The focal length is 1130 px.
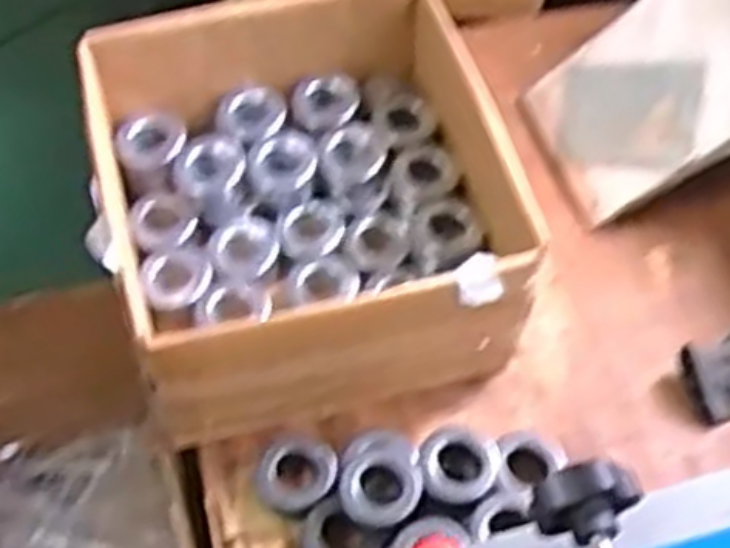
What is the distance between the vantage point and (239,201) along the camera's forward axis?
1029 mm

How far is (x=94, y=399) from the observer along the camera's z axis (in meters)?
1.127

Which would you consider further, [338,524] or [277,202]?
[277,202]

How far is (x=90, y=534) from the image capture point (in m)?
1.093

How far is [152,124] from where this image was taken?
103.9 cm

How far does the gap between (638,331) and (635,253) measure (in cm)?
8.0

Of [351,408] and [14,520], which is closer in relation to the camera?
[351,408]

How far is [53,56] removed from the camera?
2.102m

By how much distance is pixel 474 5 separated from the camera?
1201 millimetres

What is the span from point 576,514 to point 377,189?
454 mm

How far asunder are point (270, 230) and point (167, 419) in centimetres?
20.8

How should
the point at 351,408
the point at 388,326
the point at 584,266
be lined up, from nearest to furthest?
the point at 388,326 → the point at 351,408 → the point at 584,266

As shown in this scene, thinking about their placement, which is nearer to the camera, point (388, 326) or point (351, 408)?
point (388, 326)

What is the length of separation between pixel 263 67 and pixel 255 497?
397mm

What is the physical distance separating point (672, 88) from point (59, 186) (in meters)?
1.500

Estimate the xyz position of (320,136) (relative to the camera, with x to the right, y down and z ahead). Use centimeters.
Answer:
(-4.1, -12.6, 103.5)

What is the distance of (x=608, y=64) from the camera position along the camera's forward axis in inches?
43.25

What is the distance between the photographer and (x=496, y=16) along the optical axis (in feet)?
3.972

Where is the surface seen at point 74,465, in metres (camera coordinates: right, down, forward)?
(-0.293, 0.193, 1.154)

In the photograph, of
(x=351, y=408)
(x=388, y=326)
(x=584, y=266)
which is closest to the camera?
(x=388, y=326)

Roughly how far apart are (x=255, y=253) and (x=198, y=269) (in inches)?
2.03

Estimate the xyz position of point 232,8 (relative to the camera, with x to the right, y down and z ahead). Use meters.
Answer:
(-0.117, -0.233, 0.990)

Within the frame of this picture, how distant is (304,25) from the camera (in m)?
1.020
